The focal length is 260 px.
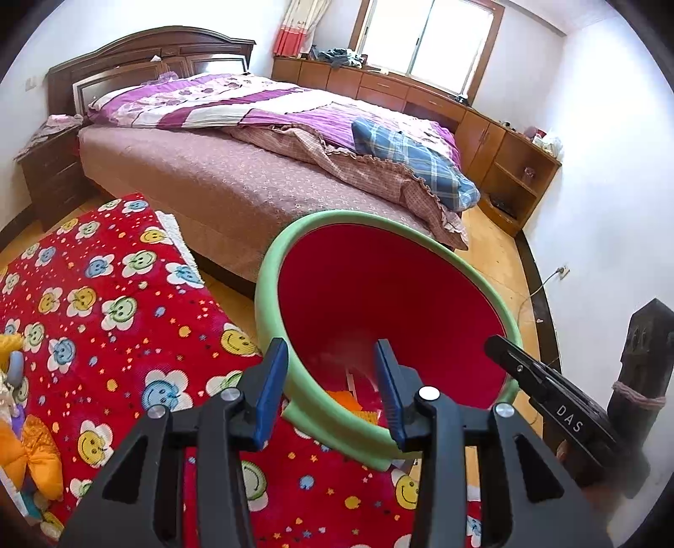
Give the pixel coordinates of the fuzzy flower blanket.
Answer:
(105,304)

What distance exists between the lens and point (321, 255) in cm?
26.1

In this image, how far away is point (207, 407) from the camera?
0.218 feet

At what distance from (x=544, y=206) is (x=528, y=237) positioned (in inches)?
11.40

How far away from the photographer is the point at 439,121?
2133 millimetres

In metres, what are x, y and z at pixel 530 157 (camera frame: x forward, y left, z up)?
(1.619, -1.754, 1.077)

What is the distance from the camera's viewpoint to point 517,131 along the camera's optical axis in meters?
1.996

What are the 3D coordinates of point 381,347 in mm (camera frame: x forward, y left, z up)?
(109, -20, -30)

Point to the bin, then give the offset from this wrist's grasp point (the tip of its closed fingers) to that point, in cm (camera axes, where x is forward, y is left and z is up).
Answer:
(270, 291), offset (3.8, 4.2, 2.6)

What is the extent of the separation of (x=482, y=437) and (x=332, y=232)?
0.737 feet

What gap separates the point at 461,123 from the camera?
2.011 m

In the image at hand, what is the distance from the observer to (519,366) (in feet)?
0.457

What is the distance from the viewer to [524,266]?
149.7 cm

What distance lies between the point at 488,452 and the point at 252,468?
0.126 meters

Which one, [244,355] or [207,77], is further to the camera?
[207,77]

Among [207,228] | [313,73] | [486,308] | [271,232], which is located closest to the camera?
[486,308]

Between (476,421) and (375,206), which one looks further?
(375,206)

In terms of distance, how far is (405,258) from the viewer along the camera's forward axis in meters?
0.305

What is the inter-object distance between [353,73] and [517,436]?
10.110 feet
